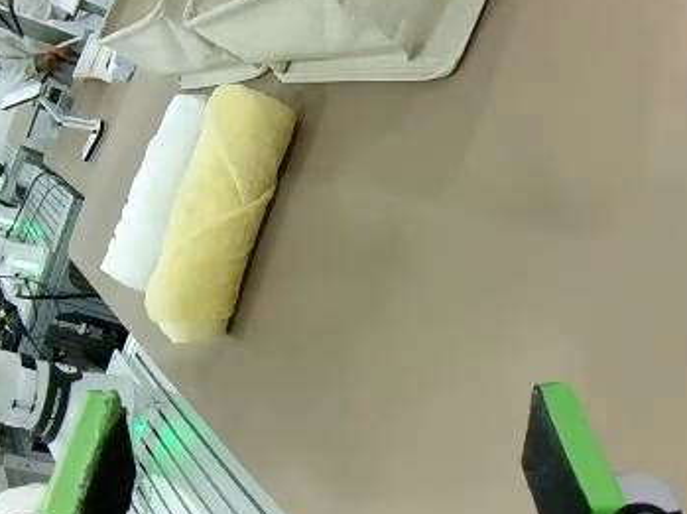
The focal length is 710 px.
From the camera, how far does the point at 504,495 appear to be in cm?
33.9

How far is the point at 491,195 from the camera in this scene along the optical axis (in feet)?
1.351

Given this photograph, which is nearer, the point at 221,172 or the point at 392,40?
the point at 392,40

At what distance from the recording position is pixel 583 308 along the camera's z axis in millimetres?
337

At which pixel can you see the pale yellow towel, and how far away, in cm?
(215, 211), 58.8 cm

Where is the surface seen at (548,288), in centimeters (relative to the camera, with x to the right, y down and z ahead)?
(10.5, 1.7, 35.9)

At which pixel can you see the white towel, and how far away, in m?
[154,190], 0.696 m

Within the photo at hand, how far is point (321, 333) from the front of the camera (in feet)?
1.659

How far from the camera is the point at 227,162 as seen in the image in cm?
58.8

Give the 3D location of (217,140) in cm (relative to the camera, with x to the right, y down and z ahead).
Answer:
(-10.7, -9.8, 59.5)

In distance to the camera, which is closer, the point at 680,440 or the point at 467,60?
the point at 680,440

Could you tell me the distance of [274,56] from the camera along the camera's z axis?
573mm

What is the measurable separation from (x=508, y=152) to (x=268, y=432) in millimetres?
267

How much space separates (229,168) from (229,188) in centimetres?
1.6

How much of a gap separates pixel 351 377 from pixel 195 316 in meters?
0.176

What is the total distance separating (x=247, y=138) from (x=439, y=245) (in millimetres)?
226

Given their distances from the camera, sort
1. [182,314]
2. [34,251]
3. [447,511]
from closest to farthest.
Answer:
[447,511]
[182,314]
[34,251]

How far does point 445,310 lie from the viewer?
41.5 cm

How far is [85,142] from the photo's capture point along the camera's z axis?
2.159 m
